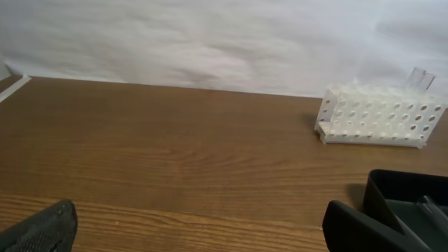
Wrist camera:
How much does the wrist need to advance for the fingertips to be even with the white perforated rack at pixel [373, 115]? 13.0in
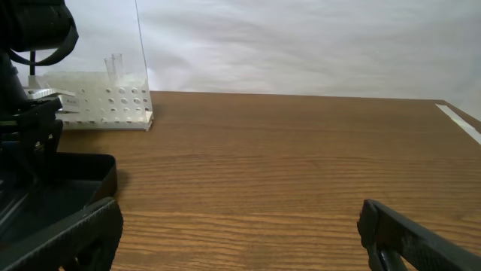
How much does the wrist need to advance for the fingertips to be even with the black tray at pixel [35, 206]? 5.8in
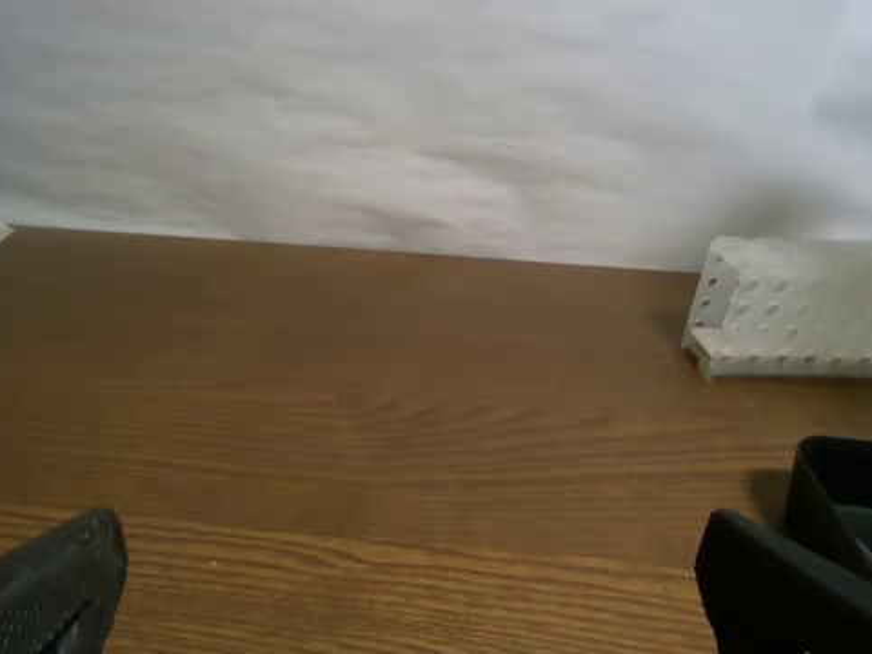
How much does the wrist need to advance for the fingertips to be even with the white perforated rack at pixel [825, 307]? 13.1in
